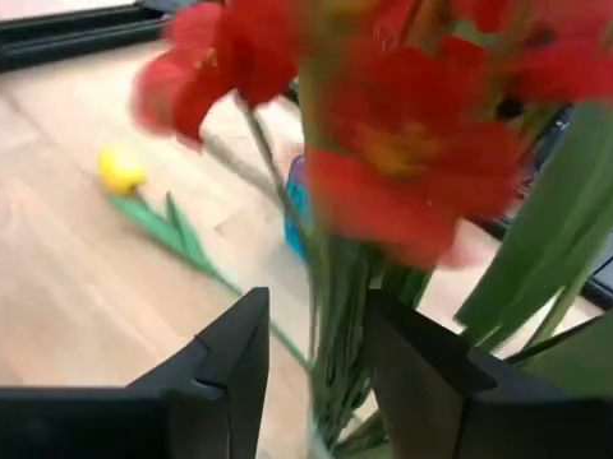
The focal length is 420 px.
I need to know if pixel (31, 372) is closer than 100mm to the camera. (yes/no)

No

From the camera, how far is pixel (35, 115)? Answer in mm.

Approximately 406mm

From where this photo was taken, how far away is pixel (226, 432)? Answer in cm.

Approximately 5.5cm

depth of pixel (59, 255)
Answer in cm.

Approximately 31.1cm

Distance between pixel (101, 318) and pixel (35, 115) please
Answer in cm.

Approximately 25.3cm

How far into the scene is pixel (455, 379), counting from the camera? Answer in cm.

Approximately 6.3cm

